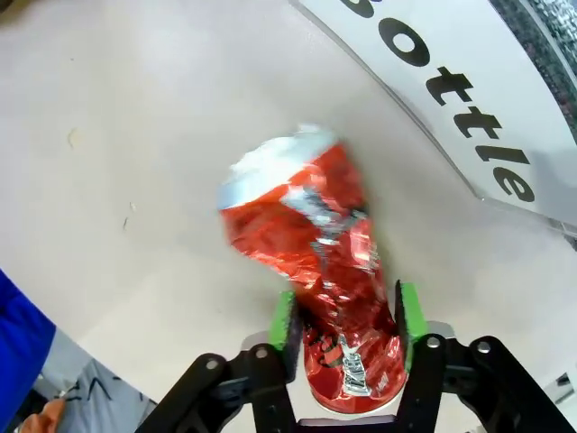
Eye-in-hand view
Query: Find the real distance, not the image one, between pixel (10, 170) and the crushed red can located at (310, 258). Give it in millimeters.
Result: 213 mm.
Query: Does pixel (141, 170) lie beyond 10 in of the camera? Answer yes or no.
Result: No.
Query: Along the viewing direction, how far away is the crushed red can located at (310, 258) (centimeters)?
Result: 11.1 cm.
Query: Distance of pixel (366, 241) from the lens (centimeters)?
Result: 11.0 cm.
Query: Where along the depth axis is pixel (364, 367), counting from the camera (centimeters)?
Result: 12.5 cm.
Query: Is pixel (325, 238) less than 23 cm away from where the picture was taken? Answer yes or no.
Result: Yes.
